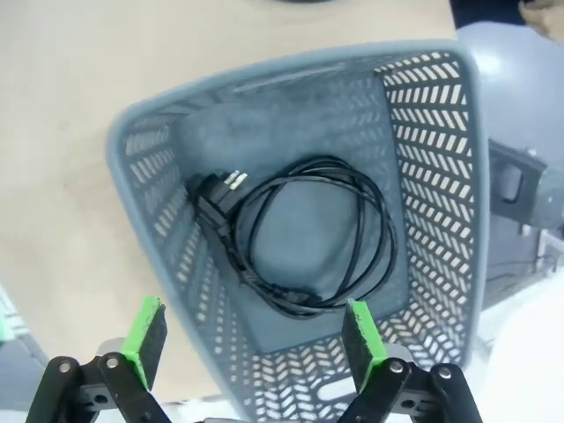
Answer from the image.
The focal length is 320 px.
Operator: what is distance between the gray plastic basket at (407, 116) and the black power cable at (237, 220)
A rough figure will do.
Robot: 17 centimetres.
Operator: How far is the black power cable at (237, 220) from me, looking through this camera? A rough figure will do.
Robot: 27 centimetres.
